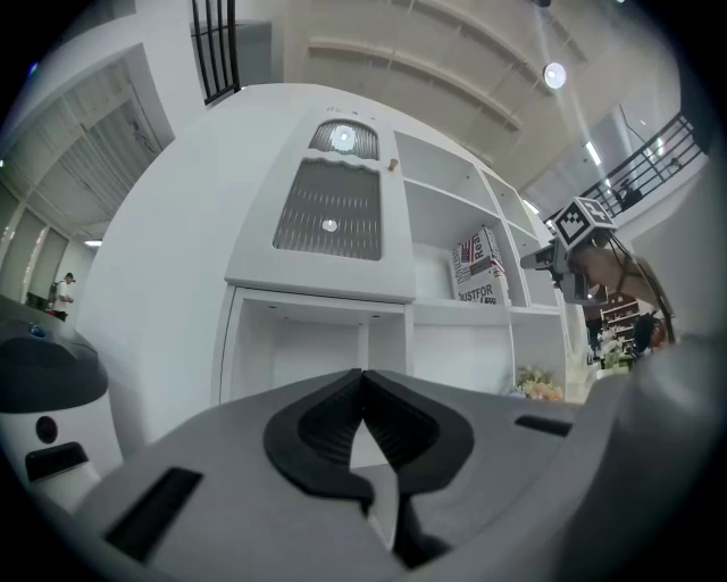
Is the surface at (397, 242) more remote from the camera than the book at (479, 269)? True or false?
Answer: false
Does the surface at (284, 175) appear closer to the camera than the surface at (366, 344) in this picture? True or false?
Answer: true
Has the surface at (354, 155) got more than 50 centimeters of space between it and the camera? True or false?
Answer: false
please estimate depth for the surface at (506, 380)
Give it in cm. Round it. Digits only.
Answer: 57
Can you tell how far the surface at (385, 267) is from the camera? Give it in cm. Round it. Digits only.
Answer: 28
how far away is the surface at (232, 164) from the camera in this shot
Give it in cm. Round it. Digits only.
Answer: 56
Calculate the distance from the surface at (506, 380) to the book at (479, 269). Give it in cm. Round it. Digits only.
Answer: 54
